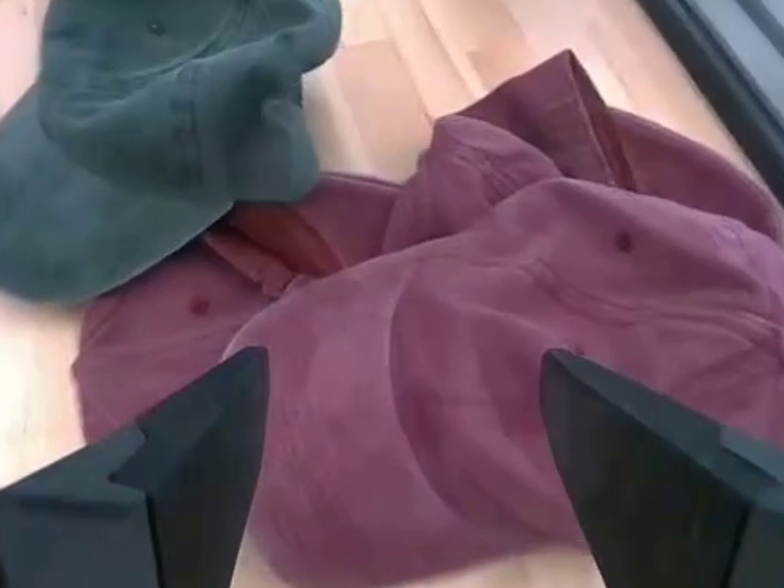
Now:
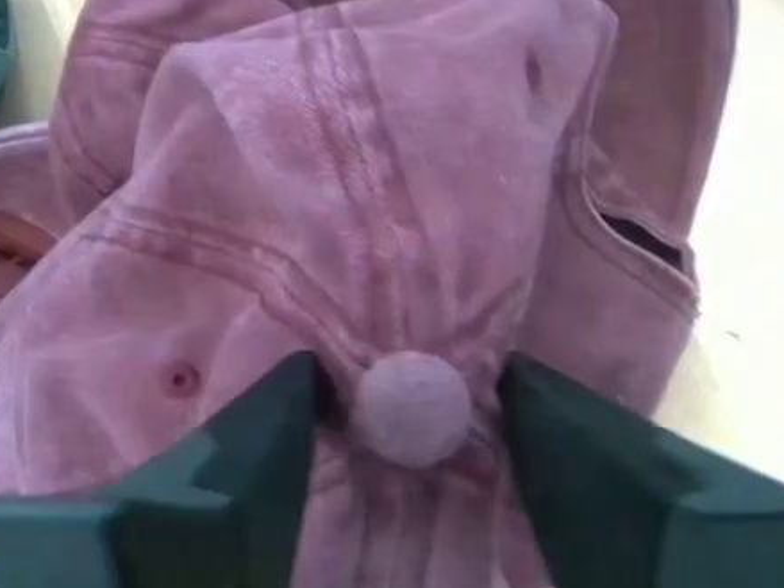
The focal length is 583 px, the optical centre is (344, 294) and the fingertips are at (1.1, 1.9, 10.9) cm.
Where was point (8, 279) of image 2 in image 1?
[281, 276]
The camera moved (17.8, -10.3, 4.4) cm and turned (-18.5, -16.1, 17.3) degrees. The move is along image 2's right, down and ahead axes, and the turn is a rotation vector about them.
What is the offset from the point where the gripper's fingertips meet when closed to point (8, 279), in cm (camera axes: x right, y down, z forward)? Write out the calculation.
Same point in image 1: (281, 276)
Lens distortion: small
Corrected for the turn = (281, 276) rotated by (18.5, 16.1, -17.3) degrees = (413, 75)
Parallax in x = 413 - 8 = 405 px
Pixels from centre = 413 - 344 = 69 px
Depth = (focal length · move right - pixels from centre · move ahead) / parallax = (583 · 17.8 - 69 · 4.4) / 405 = (10377.4 - 303.6) / 405 = 10073.8 / 405 = 24.9 cm
Right of the camera ≈ -14.5 cm
Down from the camera ≈ -0.6 cm
Offset = (right, down, depth) - fingertips = (-14.5, -0.6, 24.9) - (1.1, 1.9, 10.9) = (-15.6, -2.5, 14.0) cm
Between the fingers? no
